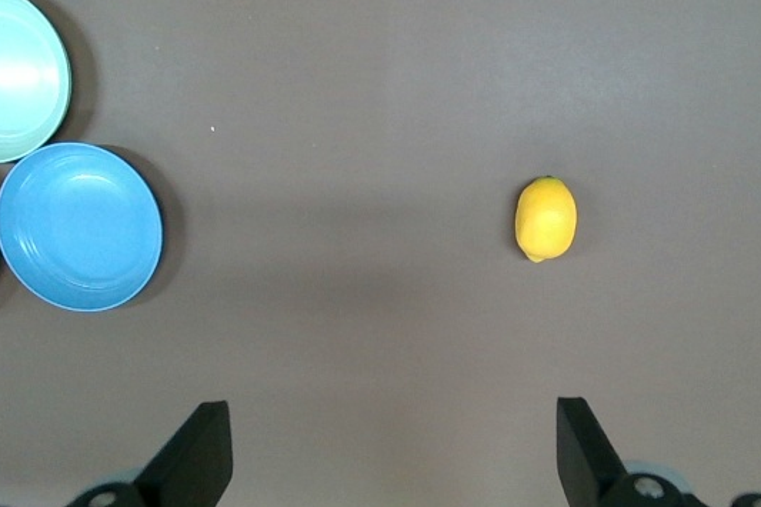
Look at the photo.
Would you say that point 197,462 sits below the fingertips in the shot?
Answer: Yes.
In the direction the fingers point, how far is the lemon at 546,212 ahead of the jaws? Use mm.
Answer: 401 mm in the pointing direction.
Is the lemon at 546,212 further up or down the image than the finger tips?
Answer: The lemon at 546,212 is further up in the image.
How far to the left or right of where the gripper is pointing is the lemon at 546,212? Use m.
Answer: I'd say 0.132 m to the right.
